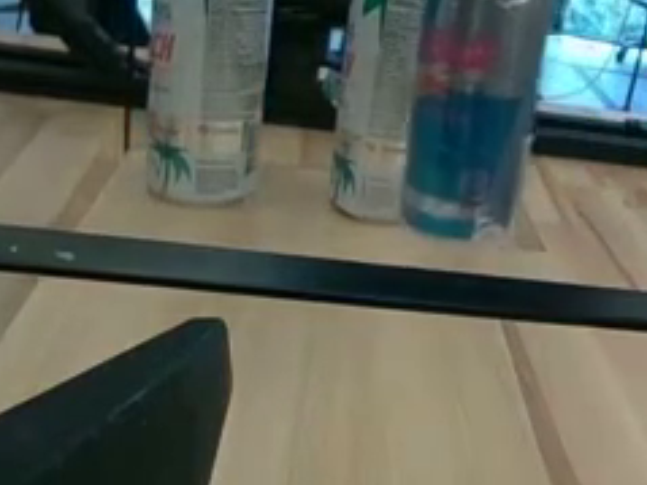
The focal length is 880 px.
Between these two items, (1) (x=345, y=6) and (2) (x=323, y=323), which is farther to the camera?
(1) (x=345, y=6)

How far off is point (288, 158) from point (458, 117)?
0.964ft

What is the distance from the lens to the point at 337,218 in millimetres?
557

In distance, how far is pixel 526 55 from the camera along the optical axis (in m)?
0.347

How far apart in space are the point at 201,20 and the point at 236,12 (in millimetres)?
18

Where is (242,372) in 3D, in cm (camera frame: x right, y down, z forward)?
(-3.4, 5.9, 41.4)

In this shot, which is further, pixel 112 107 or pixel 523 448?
pixel 112 107

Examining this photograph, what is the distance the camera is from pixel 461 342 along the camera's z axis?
0.449 meters

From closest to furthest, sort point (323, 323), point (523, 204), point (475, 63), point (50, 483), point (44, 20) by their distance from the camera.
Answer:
point (50, 483)
point (475, 63)
point (323, 323)
point (523, 204)
point (44, 20)

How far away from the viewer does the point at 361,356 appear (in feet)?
1.415

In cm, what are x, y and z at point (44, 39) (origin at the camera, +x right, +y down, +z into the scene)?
(-23.9, -17.9, 82.6)

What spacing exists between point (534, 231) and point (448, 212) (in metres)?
0.242

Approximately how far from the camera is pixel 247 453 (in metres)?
0.364

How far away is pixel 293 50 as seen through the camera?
731mm

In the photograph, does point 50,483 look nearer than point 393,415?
Yes

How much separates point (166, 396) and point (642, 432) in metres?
0.355

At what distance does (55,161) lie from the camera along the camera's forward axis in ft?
1.968

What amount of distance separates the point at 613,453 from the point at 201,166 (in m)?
0.261

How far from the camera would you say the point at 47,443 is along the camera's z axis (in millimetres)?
76

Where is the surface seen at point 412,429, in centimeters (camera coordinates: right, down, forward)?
(4.0, 8.1, 38.5)

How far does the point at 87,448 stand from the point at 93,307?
386 mm

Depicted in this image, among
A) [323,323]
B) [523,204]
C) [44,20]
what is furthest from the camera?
[44,20]

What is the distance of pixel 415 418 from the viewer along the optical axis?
391mm
